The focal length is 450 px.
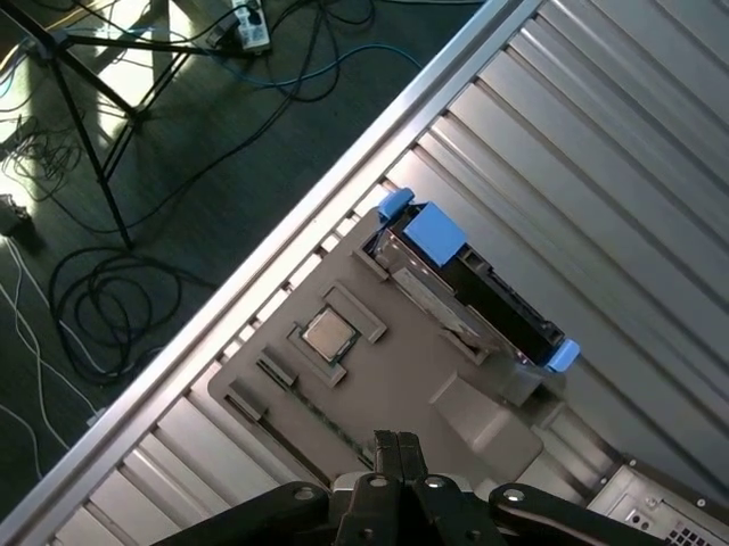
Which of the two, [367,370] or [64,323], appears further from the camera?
[64,323]

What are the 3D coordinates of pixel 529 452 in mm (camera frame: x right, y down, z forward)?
(84, 89, 229)

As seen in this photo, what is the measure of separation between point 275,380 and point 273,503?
0.799 ft

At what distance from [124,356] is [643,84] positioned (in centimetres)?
125.6

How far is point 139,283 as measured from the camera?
120.0cm

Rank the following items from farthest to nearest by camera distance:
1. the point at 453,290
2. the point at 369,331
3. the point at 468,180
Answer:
the point at 468,180 → the point at 369,331 → the point at 453,290

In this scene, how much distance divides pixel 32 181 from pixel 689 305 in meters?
1.464

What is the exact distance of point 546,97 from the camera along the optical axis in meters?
0.388

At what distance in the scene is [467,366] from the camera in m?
0.369

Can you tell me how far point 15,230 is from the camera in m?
1.195

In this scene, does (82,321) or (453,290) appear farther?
(82,321)

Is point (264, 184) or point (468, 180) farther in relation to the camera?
point (264, 184)

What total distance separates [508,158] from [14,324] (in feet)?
4.460

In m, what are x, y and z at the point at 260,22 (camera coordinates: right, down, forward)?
(-0.282, -0.696, 1.208)

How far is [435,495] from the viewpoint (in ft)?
0.343

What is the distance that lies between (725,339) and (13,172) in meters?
1.542

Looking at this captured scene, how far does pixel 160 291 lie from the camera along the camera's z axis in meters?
1.199

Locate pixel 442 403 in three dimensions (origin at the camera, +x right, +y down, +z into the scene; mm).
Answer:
(60, 95, 345)

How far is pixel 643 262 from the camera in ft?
1.260

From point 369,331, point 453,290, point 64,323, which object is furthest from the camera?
point 64,323

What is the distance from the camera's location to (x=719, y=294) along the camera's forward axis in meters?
0.385

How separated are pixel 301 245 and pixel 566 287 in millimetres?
228

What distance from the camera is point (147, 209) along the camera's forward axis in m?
1.206
